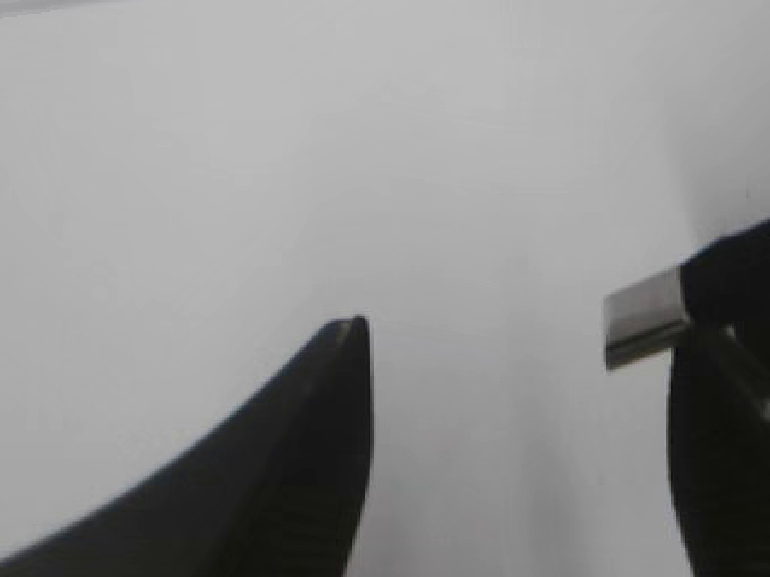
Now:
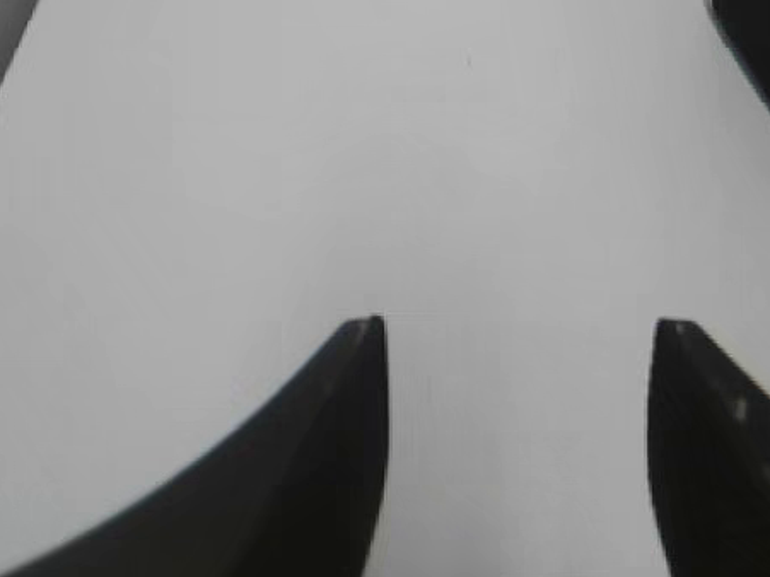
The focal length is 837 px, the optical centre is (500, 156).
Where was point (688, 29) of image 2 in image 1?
hidden
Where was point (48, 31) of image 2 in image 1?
out of view
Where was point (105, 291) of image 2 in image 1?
out of view
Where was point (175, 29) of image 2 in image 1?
out of view
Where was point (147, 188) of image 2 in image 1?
out of view
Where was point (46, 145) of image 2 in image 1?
out of view
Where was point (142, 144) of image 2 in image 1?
out of view
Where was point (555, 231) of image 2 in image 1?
out of view
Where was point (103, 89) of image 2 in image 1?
out of view
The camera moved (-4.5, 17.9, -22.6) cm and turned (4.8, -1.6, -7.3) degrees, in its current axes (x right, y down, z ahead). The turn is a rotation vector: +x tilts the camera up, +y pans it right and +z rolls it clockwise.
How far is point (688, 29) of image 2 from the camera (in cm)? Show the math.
In image 1: hidden, so can't triangulate
Estimated depth ≈ 52.4 cm
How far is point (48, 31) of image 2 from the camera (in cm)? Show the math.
In image 1: out of view, so can't triangulate
Estimated depth ≈ 52.9 cm
